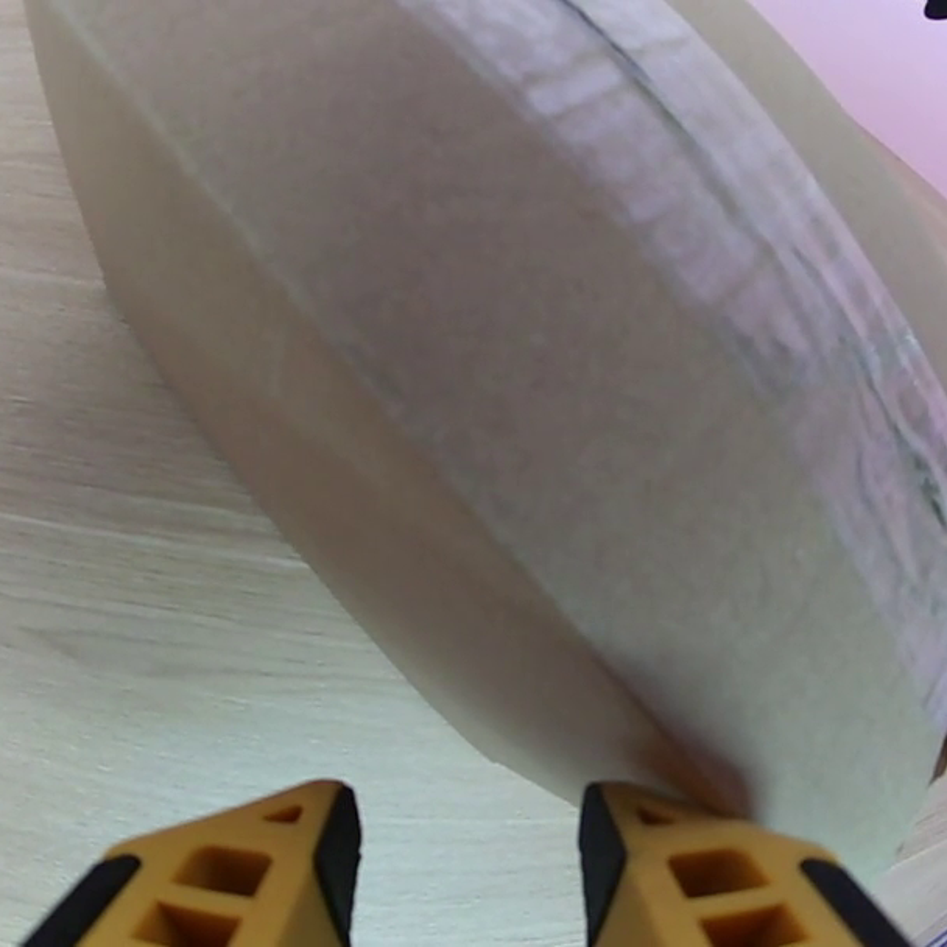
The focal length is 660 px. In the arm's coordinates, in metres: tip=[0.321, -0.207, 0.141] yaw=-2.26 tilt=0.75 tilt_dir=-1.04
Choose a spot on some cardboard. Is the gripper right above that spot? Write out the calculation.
Cardboard: pixel (547, 449)
Going straight down, the gripper lands at: (346, 704)
Error right in the image ~ -0.008 m (as if seen from straight overhead; perspective puts the point's pixel right of the landing spot)
Error up in the image ~ 0.044 m
Image right, in the arm's axes = (cos(yaw), sin(yaw)) = (cos(-2.26), sin(-2.26)) = (-0.636, -0.772)
Image up, in the arm's axes = (-sin(yaw), cos(yaw)) = (0.772, -0.636)
Move = error right * image right + error up * image up = -0.008 * (-0.636, -0.772) + 0.044 * (0.772, -0.636) = (0.039, -0.022) m
New position = tip + move = (0.321, -0.207) + (0.039, -0.022) = (0.360, -0.229) m
Length of the move = sqrt(0.039**2 + (-0.022)**2) = 0.045 m
Lined up (within 0.02 m)? 0.045 >= 0.02, so no
